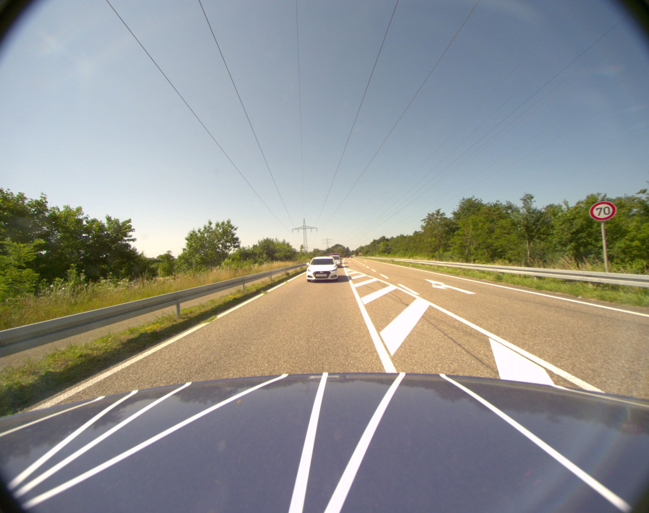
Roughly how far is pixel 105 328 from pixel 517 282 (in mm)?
13171

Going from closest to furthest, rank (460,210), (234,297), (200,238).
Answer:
(234,297) < (200,238) < (460,210)

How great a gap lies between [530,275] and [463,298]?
3766mm

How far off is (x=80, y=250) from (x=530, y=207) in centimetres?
3103

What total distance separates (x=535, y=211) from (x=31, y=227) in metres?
32.0

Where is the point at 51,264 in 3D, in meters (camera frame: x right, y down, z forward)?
(-15.95, 0.31, 13.25)

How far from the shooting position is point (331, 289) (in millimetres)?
10982

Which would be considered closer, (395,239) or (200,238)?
(200,238)

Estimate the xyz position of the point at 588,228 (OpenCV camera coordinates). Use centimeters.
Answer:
(1739, -203, 1510)

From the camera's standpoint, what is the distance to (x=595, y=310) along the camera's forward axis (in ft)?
19.3

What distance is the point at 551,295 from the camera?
784cm

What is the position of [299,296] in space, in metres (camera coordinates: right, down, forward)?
(-1.12, 1.55, 9.52)

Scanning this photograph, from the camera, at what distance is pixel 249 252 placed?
35.7m

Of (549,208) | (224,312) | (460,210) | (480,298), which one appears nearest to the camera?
(224,312)

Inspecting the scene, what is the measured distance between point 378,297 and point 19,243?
18.4 meters

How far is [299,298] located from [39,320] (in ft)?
22.7

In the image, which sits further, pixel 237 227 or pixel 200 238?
pixel 237 227

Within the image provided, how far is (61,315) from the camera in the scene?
6073 mm

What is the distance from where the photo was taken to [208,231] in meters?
29.6

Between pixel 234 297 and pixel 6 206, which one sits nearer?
pixel 234 297

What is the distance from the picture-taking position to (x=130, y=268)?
62.6ft

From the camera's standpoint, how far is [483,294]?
28.1 feet

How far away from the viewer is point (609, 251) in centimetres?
1364
